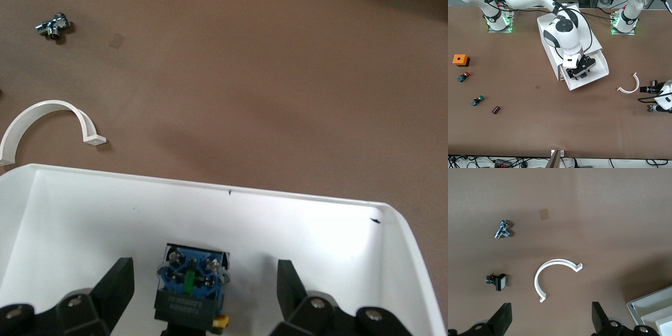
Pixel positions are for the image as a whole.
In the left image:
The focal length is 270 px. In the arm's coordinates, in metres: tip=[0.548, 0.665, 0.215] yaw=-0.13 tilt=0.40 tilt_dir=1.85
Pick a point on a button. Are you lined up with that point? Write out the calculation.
Button: pixel (204, 287)
Where the gripper would land: (208, 267)
Gap right in the image ≈ 0.002 m
Gap up in the image ≈ -0.008 m
Image right, in the arm's axes = (cos(yaw), sin(yaw)) = (cos(-0.13), sin(-0.13)) = (0.992, -0.130)
Image up, in the arm's axes = (-sin(yaw), cos(yaw)) = (0.130, 0.992)
Move = gap right × image right + gap up × image up = 0.002 × (0.992, -0.130) + (-0.008) × (0.130, 0.992) = (0.001, -0.008) m
New position = tip + move = (0.548, 0.665) + (0.001, -0.008) = (0.549, 0.657) m
Distance to move = √(0.001² + (-0.008)²) = 0.008 m
Lined up (within 0.02 m)? 0.008 < 0.02, so yes
